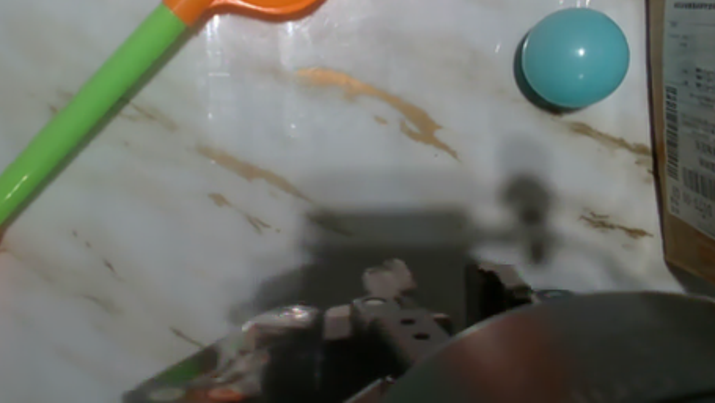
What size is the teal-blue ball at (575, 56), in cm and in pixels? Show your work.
Physical span ≈ 5.5 cm
Opposite edges: (538, 95), (612, 20)
Span in pixels = √((612 - 538)² + (95 - 20)²) = 105 px
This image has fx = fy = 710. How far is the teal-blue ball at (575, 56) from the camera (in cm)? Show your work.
Depth = focal length · physical span / span in pixels = 710 · 5.5 / 105 = 37.2 cm
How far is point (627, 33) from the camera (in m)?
0.429
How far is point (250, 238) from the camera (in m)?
0.430
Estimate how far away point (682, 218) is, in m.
0.403
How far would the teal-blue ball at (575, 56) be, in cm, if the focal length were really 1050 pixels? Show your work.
Depth = focal length · physical span / span in pixels = 1050 · 5.5 / 105 = 55.0 cm
